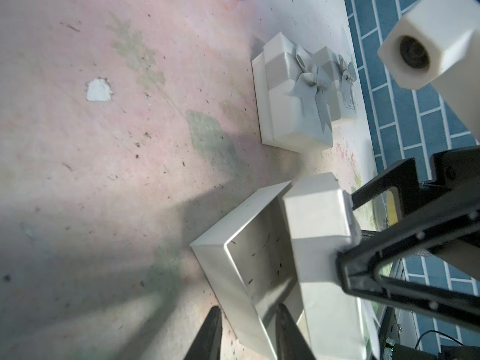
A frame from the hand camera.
Tell me the horizontal and vertical moves to align the end effector with the grey bow located at (347, 69).
Right: 11.7 cm / up: 10.2 cm.
Tell me the along-axis distance from the gripper's tips to the grey bow located at (347, 69).
About 21.0 cm.
